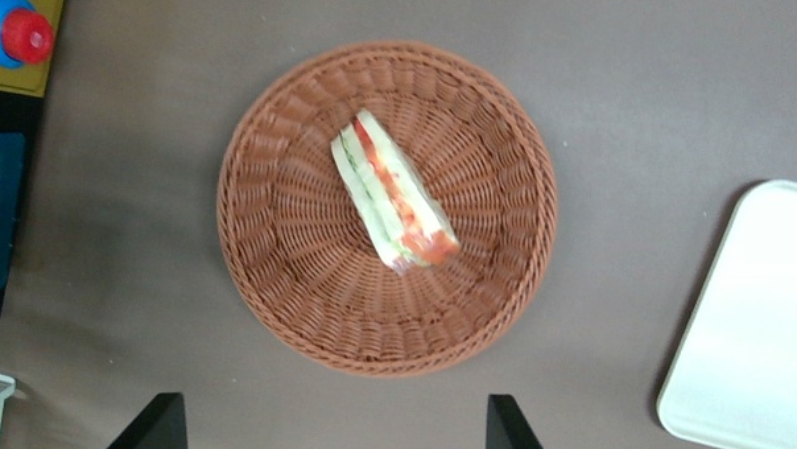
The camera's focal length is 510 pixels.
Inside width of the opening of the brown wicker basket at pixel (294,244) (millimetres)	275
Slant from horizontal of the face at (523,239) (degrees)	61
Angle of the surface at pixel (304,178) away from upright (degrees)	87
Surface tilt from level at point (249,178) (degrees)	60
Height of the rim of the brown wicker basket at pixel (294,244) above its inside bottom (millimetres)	44
